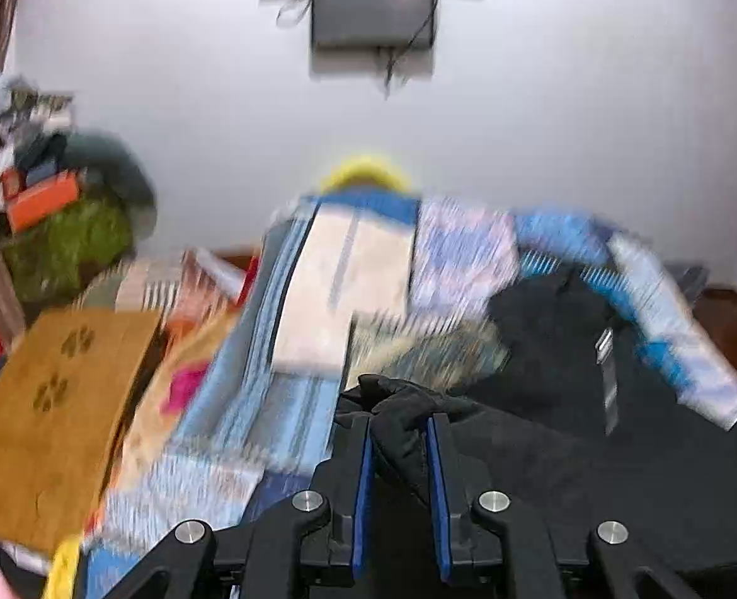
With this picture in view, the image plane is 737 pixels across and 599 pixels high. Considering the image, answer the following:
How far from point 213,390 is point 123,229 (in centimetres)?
132.5

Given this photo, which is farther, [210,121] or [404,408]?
[210,121]

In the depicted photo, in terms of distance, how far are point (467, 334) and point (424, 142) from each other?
3.355 ft

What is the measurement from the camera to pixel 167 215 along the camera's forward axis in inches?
56.11

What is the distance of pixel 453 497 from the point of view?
0.07 m

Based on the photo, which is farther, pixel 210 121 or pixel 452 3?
pixel 210 121

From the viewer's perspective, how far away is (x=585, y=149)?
4.066ft

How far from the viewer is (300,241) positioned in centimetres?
55.5

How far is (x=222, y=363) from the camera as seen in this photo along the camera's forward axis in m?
0.45

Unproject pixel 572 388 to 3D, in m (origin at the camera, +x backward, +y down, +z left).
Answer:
(-0.315, 0.080, -0.188)

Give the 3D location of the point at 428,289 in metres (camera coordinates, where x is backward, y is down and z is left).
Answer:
(-0.557, -0.015, -0.086)

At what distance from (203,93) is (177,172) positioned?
327 millimetres

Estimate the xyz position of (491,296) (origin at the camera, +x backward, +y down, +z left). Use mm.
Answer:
(-517, -5, -170)

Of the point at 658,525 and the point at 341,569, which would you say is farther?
the point at 658,525

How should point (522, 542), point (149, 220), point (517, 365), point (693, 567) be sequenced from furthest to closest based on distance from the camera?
1. point (149, 220)
2. point (517, 365)
3. point (693, 567)
4. point (522, 542)

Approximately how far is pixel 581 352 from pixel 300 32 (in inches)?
50.81

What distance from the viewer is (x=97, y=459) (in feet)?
1.25

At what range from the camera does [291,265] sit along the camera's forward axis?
0.52 m

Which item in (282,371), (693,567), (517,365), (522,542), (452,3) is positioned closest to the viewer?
(522,542)

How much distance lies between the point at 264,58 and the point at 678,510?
1.49 metres

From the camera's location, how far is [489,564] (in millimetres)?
56

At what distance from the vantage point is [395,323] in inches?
19.33

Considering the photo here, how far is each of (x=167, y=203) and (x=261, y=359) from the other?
4.152 feet
